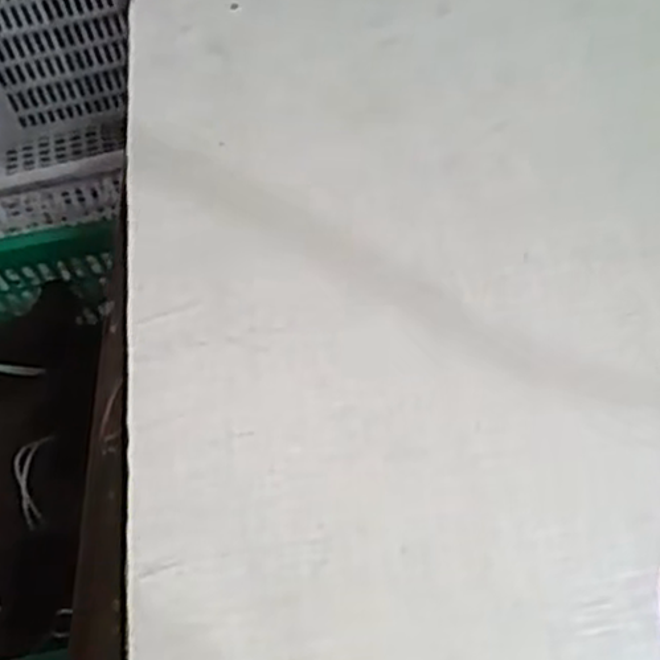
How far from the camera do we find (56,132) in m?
1.470

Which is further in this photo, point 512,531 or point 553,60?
point 553,60

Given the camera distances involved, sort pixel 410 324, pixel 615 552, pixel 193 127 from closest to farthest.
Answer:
1. pixel 615 552
2. pixel 410 324
3. pixel 193 127

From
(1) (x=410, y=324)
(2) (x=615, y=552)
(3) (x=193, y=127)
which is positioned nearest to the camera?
(2) (x=615, y=552)

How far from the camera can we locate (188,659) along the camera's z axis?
23.8cm

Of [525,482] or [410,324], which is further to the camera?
[410,324]

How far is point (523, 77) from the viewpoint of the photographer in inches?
13.19

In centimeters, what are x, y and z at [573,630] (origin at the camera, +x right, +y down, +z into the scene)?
(6.0, 7.3, 22.8)

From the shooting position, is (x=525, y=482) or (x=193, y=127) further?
(x=193, y=127)

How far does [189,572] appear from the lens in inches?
9.86

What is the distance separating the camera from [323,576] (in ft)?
0.804

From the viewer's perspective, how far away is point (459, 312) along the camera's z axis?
285mm

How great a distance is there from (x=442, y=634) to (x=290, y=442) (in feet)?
0.224

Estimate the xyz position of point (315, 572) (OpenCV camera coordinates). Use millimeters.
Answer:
(-3, 62, 246)

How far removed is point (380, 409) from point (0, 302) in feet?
2.694

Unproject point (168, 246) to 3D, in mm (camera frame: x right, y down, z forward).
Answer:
(-53, -28, 313)

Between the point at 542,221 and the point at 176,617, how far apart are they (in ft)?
0.528

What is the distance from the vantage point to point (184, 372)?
0.285m

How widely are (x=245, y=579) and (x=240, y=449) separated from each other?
0.038 metres

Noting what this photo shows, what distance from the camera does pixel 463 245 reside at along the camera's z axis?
29.6cm

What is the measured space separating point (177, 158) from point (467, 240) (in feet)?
0.355

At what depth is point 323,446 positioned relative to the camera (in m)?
0.266

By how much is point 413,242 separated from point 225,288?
63 millimetres
